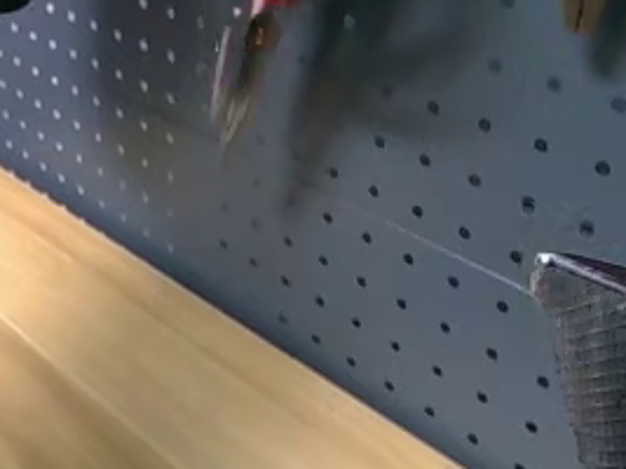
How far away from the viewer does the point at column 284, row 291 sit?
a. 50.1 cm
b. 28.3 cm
a

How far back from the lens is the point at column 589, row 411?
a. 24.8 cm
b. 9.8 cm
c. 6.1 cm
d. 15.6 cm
b

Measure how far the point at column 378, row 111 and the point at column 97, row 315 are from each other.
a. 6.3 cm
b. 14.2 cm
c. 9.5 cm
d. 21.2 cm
d

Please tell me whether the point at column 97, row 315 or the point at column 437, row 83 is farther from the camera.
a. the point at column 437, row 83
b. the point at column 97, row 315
b

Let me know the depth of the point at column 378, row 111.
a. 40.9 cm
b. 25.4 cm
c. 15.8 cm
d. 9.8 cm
a

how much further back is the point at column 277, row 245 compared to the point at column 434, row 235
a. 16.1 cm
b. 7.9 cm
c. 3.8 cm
b

